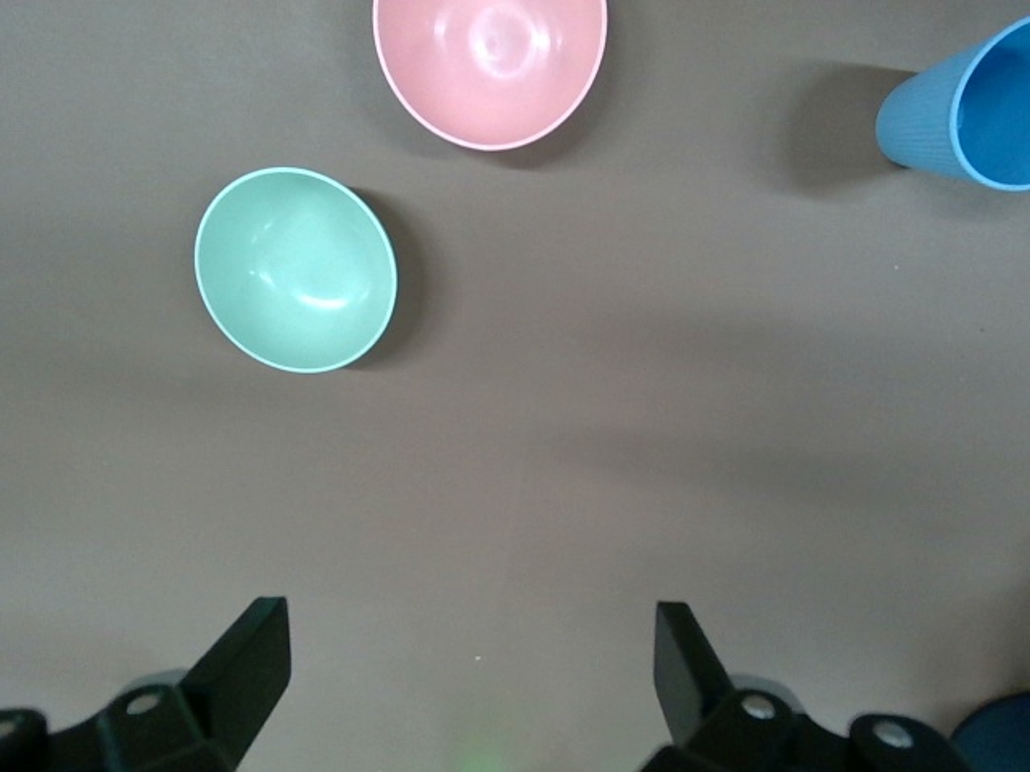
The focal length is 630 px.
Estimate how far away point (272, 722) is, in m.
0.614
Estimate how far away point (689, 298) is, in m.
0.455
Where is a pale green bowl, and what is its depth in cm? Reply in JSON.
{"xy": [293, 267], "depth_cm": 45.2}
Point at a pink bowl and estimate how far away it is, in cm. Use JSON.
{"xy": [491, 66], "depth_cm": 40.4}
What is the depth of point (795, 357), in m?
0.467
